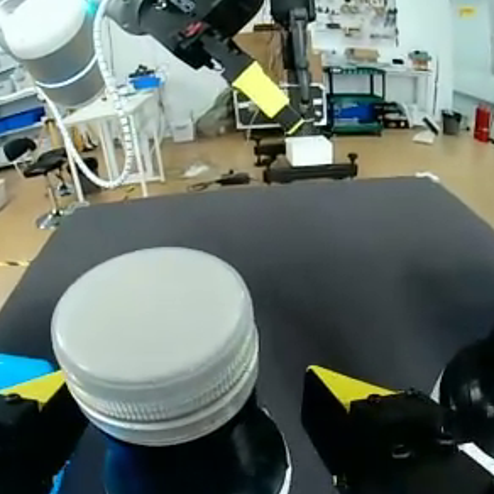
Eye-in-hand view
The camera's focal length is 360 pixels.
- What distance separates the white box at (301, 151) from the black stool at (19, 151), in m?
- Around 2.004m.
